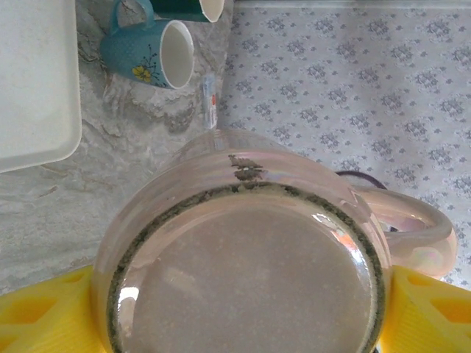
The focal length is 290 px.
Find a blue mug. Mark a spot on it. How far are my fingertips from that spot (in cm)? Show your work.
Where the fingertips would meet: at (243, 285), depth ≈ 9.3 cm
Blue mug: at (149, 51), depth ≈ 33.7 cm
Forward = object depth - fingertip depth = 33.7 - 9.3 = 24.4 cm
Right of the fingertips ≈ -10.6 cm
Down from the fingertips ≈ -18.2 cm
Distance = √(forward² + right² + down²) = √(24.4² + (-10.6)² + (-18.2)²) = 32.2 cm
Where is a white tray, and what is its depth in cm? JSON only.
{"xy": [40, 91], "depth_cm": 31.1}
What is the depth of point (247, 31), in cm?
81.5
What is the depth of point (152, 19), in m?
0.334
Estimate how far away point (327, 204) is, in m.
0.068
